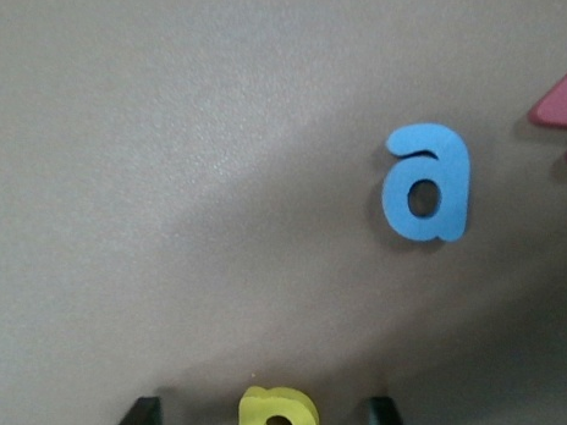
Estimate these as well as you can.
Input: how far away is the spot at pixel (245, 406) from the camera in this shot
A rough figure will do.
Output: 147 mm
Input: So how far is the spot at pixel (478, 330) from the spot at pixel (243, 331)? A rough figure will do.
Output: 74 mm
Input: Work out how far the spot at pixel (207, 345) is from the camera's viewpoint. A rough figure will do.
Output: 153 mm
Input: what depth is the spot at pixel (69, 70) at
A rough figure will do.
Output: 151 mm
Input: Please compute the straight-line distance between the spot at pixel (424, 165) and the spot at pixel (69, 70). A rough figure will do.
Output: 113 mm
Input: Estimate how far from the lens the spot at pixel (91, 77) is. A rough figure will do.
Output: 150 mm
Input: I'd like the distance from the camera to the spot at pixel (243, 331). A rough figure will do.
Output: 151 mm
